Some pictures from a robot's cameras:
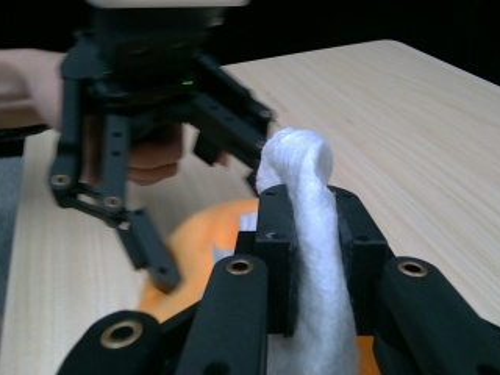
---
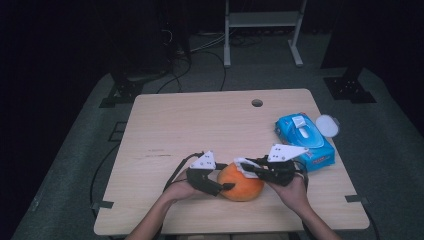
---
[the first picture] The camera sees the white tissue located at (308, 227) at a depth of 86 millimeters.
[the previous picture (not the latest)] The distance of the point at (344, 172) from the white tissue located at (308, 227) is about 252 millimeters.
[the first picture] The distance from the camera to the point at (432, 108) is 418 millimeters.
